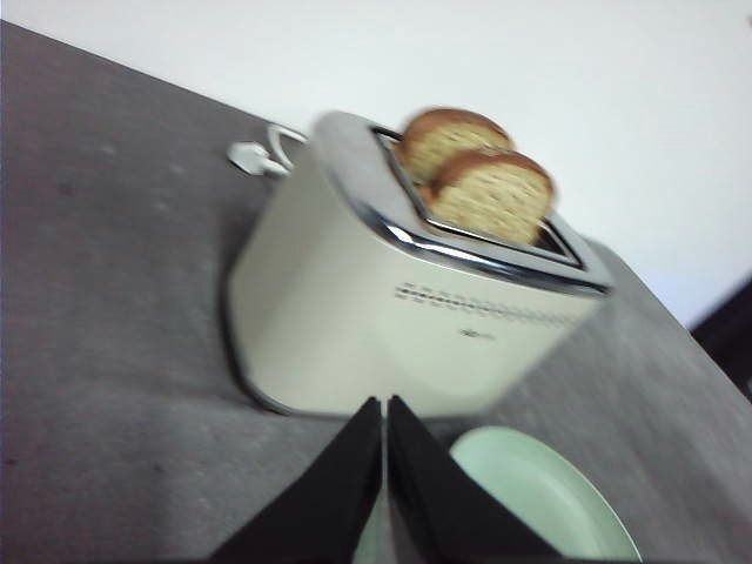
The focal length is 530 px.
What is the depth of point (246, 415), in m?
0.38
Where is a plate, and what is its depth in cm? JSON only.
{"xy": [523, 472], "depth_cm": 47.8}
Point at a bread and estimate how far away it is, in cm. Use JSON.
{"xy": [442, 132], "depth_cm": 37.1}
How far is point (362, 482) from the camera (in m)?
0.09
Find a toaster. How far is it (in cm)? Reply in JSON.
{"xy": [361, 296], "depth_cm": 31.1}
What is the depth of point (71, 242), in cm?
40.8
